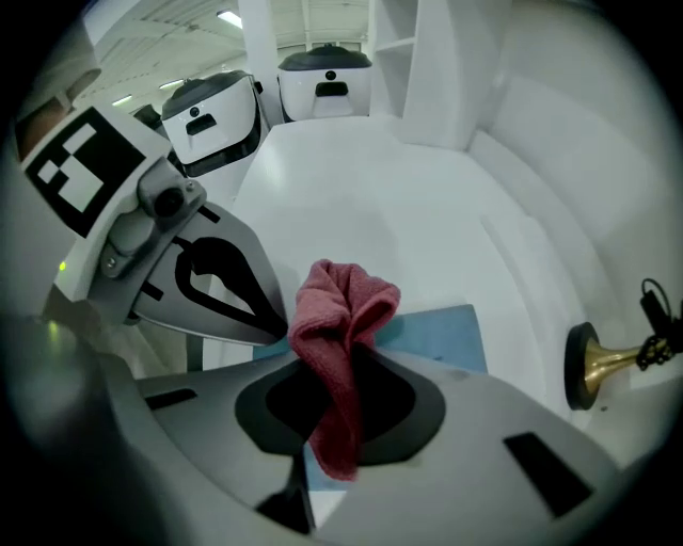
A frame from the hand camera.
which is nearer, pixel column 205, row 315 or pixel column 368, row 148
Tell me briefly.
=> I'd say pixel column 205, row 315.
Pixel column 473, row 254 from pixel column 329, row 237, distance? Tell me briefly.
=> Best guess: 18.1 centimetres.
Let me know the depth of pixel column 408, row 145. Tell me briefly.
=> 30.4 centimetres.
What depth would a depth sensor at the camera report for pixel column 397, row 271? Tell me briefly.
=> Around 16.3 centimetres.
